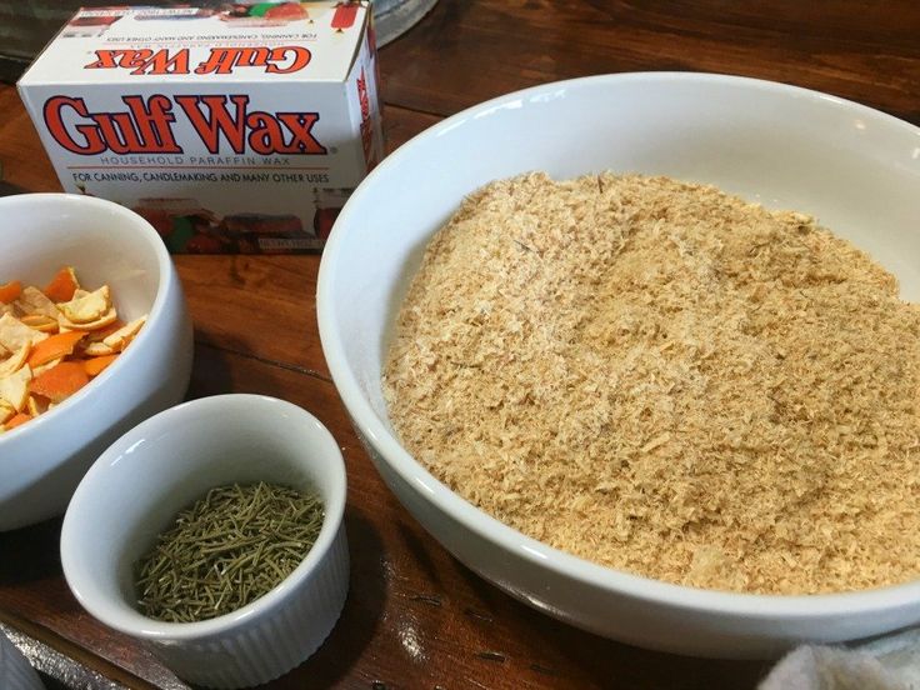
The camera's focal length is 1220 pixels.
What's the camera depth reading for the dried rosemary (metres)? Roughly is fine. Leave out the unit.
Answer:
0.38
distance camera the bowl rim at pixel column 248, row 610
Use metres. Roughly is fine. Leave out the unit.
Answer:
0.34
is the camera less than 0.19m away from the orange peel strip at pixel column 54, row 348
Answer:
nope
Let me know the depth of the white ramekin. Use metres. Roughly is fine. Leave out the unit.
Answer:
0.39
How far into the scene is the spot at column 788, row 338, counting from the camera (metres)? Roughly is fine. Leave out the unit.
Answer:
0.41
